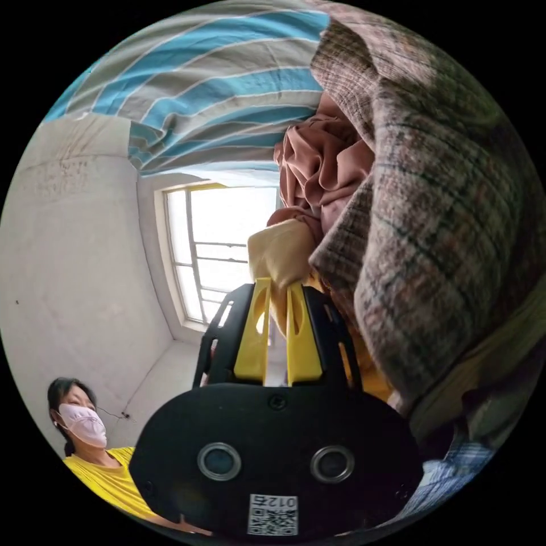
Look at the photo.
### The spot at pixel <276, 397> is it farther from camera than the spot at pixel <309, 351>?
no

### How far into the scene is the spot at pixel <277, 395>, counting from the camera?
The camera is 4.6 centimeters from the spot at pixel <277, 395>.

### quick q: the spot at pixel <323, 371> under 10 centimeters from the cam?
yes

### Find the depth of the spot at pixel <300, 350>.
It's about 6.8 centimeters away.

### depth from camera for the spot at pixel <334, 408>
4.0 centimeters or so.

### What is the depth value of the spot at pixel <259, 402>?
It's roughly 4.3 centimeters from the lens.

